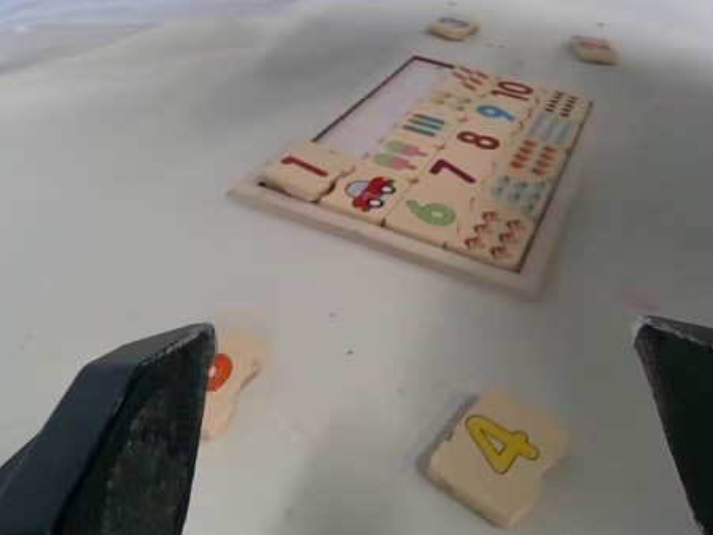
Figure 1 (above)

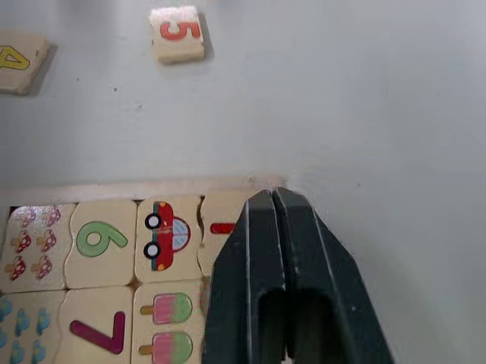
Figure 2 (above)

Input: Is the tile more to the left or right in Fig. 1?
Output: right
